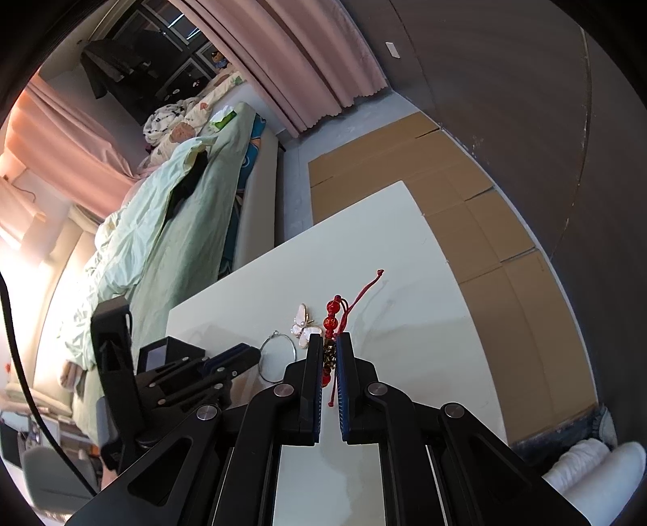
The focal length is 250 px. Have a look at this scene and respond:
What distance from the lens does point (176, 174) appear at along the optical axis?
66.8 cm

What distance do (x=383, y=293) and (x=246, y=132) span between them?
1.160 m

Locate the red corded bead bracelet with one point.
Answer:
(333, 314)

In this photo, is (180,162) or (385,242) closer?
(385,242)

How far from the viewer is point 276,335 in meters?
0.244

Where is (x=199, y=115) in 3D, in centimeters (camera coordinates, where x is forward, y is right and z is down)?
(124.0, -85.0, -109.0)

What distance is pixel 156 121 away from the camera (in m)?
1.307

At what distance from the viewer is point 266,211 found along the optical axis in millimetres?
921

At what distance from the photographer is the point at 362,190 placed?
93.8 cm

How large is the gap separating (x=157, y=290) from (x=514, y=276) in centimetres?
88.3

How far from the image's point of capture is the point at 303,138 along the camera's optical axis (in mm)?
1460

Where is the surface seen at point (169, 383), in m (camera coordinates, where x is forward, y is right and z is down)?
(0.182, -0.146, 0.097)

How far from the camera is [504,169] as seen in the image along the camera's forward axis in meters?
0.536

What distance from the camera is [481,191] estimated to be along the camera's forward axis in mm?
660

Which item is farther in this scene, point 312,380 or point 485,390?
point 485,390

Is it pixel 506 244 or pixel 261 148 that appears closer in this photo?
pixel 506 244

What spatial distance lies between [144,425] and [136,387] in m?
0.028

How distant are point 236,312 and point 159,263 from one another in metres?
0.446
